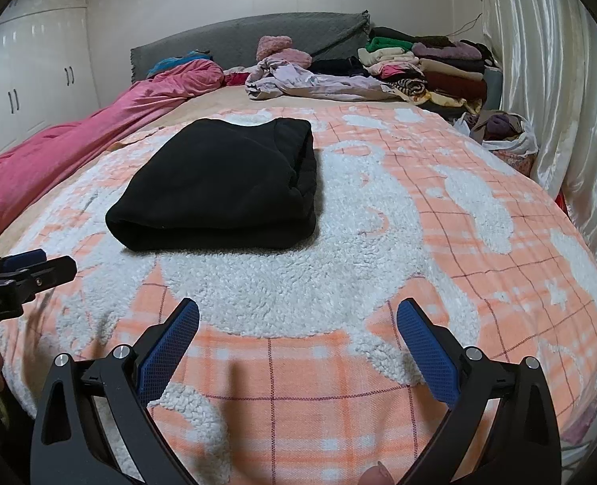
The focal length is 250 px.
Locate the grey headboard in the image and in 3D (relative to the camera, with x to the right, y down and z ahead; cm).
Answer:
(237, 41), at (-50.1, -164.3, 146.2)

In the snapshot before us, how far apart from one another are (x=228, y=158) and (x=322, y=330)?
0.541ft

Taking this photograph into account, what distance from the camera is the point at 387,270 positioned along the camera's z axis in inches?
6.71

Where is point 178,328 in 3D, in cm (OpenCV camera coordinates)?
(-4.8, 3.5, 8.5)

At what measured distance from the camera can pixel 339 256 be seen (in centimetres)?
18.4

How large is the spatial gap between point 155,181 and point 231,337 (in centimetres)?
16.0

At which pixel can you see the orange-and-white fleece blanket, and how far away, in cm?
(415,268), 16.9 cm

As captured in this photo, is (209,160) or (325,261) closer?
(325,261)

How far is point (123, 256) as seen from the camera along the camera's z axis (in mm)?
195

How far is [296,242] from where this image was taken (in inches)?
7.56

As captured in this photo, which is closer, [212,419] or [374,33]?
[212,419]

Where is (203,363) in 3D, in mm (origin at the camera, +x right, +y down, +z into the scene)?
(-58, 75, 130)

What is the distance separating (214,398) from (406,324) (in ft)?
0.368

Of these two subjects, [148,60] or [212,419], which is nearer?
[212,419]

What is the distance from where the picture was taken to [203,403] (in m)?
0.112

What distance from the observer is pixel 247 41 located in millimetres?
1465

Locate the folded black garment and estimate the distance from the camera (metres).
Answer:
[221, 188], 0.188 metres

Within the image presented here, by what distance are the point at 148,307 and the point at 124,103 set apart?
99.1cm

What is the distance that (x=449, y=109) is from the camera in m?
1.211

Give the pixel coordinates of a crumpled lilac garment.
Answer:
(312, 85)

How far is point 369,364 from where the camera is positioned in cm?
12.5
